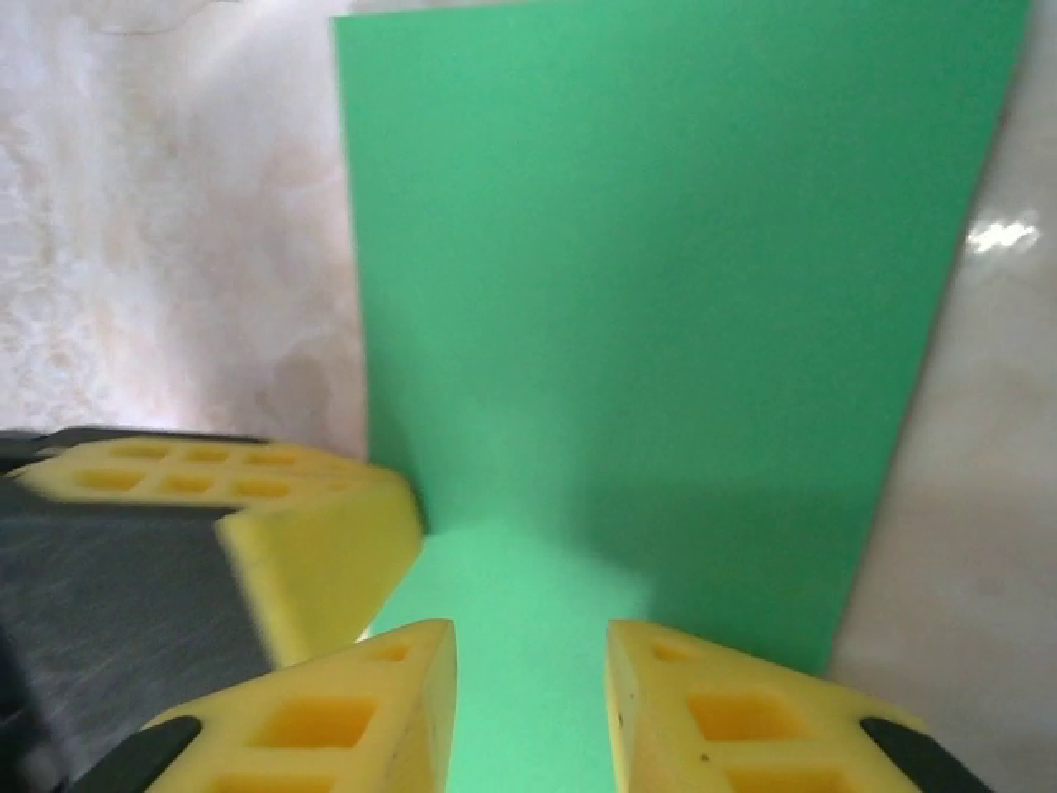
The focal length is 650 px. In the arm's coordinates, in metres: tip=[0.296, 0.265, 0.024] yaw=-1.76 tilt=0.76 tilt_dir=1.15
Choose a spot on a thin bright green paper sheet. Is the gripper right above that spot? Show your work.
Thin bright green paper sheet: pixel (658, 230)
Where the gripper would land: (591, 607)
Error right in the picture ≈ 0.009 m
Error up in the picture ≈ 0.058 m
Picture right, in the arm's axes = (cos(yaw), sin(yaw)) = (cos(-1.76), sin(-1.76)) = (-0.188, -0.982)
Picture up, in the arm's axes = (-sin(yaw), cos(yaw)) = (0.982, -0.188)
Move = error right × picture right + error up × picture up = 0.009 × (-0.188, -0.982) + 0.058 × (0.982, -0.188) = (0.055, -0.020) m
New position = tip + move = (0.296, 0.265) + (0.055, -0.020) = (0.351, 0.245) m
Distance to move = √(0.055² + (-0.020)²) = 0.059 m
Lined up (within 0.02 m)? 0.059 ≥ 0.02, so no
